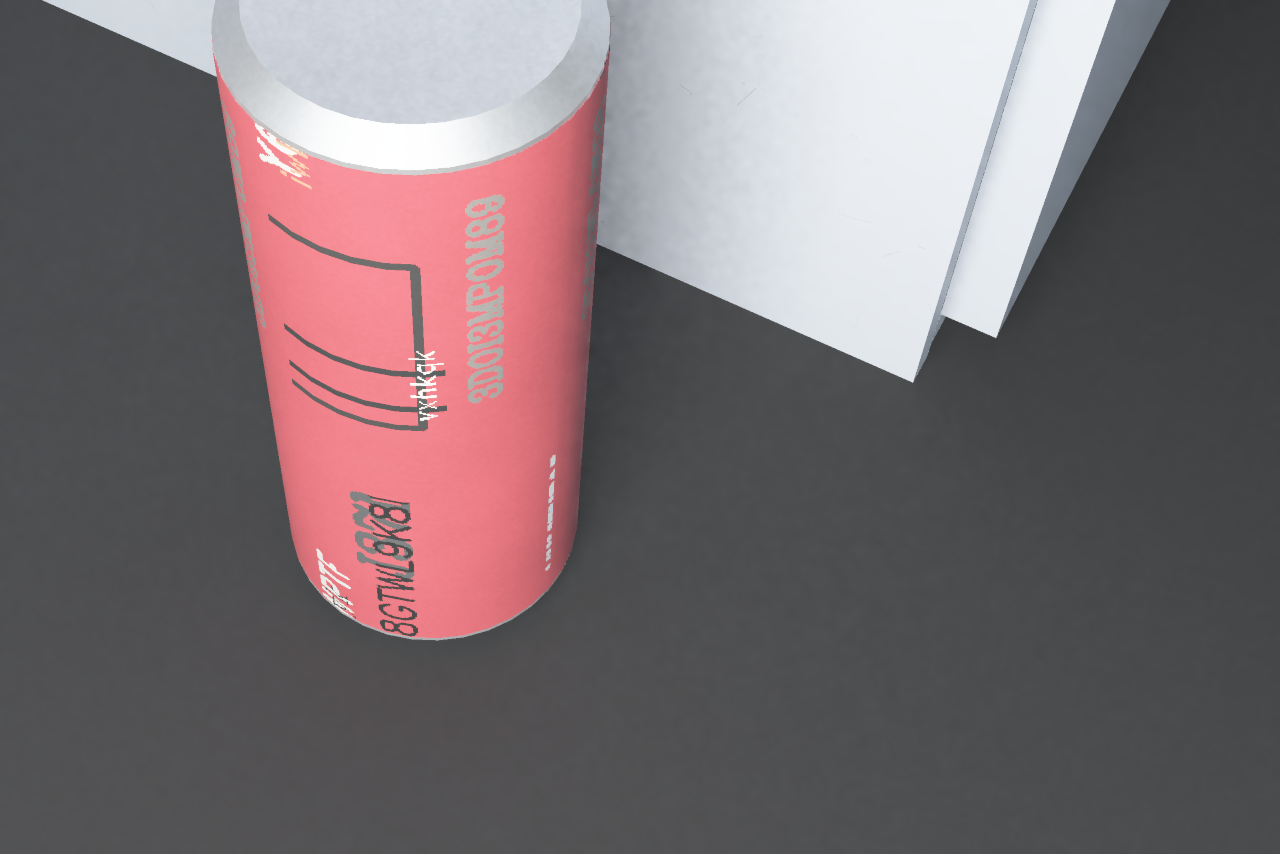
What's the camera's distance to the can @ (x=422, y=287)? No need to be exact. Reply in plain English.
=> 27 cm or so.
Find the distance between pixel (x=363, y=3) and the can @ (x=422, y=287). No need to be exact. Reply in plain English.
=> Around 4 cm, point to point.
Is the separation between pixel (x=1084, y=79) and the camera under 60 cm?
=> yes
